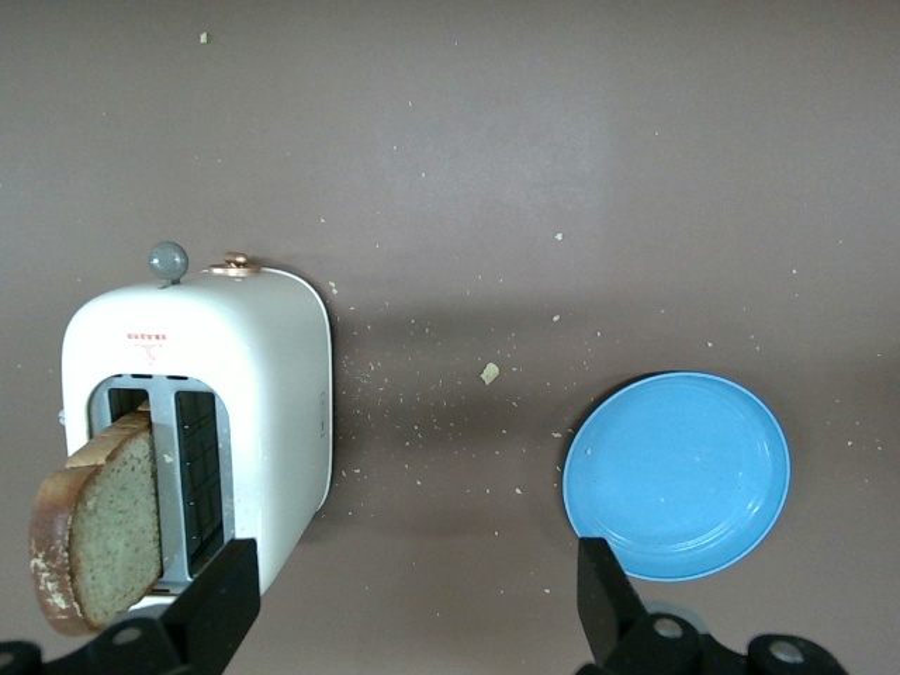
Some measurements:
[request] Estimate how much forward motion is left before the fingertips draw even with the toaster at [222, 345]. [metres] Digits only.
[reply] 0.162
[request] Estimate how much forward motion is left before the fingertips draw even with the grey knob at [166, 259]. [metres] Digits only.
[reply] 0.174
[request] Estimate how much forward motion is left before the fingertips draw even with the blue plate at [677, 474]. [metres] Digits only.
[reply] 0.326
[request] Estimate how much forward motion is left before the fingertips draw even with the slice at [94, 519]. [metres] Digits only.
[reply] 0.121
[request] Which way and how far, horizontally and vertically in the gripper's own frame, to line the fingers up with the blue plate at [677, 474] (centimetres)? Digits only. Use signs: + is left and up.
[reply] -21.3, -8.6
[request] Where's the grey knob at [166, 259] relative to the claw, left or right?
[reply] left
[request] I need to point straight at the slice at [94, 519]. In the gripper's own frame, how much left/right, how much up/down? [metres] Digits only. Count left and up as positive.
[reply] 0.182, -0.043
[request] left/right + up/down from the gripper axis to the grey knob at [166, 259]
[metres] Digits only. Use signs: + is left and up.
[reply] 0.165, 0.098
